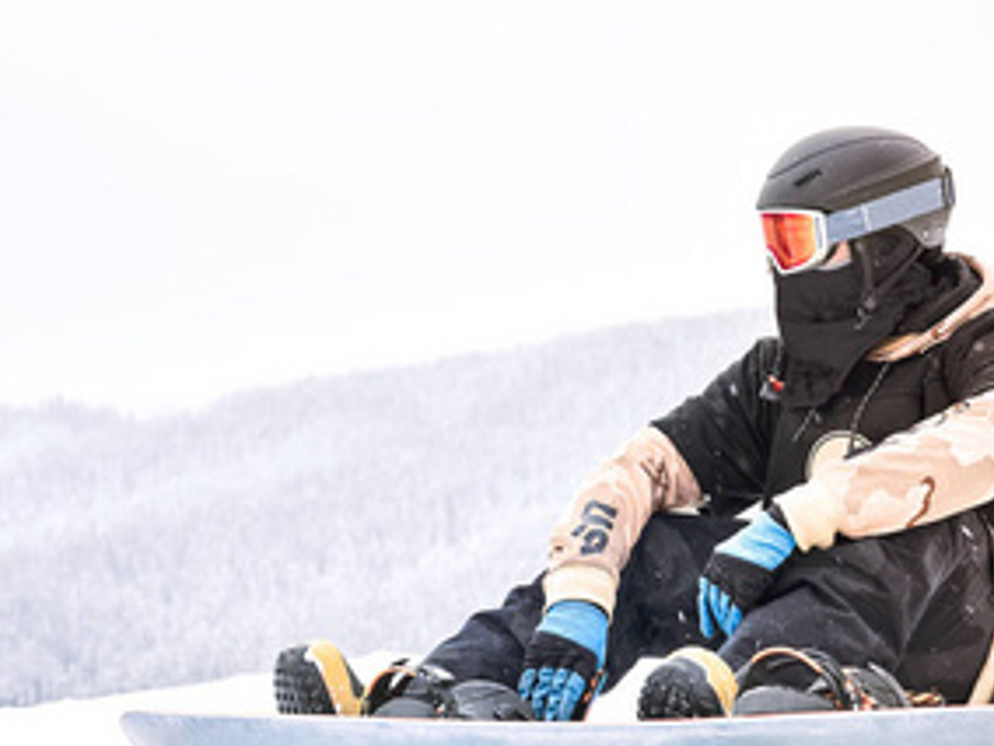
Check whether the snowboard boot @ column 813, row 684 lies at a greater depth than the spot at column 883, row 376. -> No
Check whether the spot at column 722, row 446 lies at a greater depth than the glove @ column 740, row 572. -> Yes
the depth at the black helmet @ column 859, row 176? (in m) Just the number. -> 3.085
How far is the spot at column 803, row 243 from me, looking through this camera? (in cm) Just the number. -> 311.9
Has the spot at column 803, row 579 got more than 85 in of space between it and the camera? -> Yes
